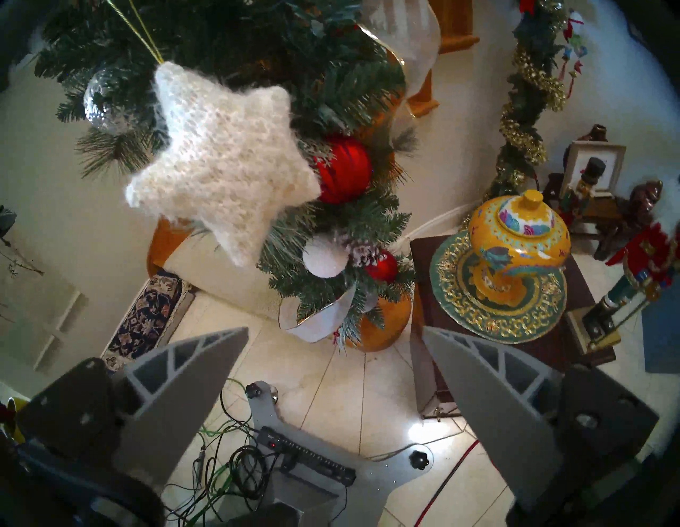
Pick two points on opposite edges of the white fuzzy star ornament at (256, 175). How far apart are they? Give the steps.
Actual span ≈ 10.5 cm
Endpoints: (162, 152), (320, 191)
Apparent span = √((320 − 162)² + (191 − 152)²) = 163 px
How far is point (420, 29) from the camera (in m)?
0.189
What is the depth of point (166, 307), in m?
1.377
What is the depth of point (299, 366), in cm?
116.0
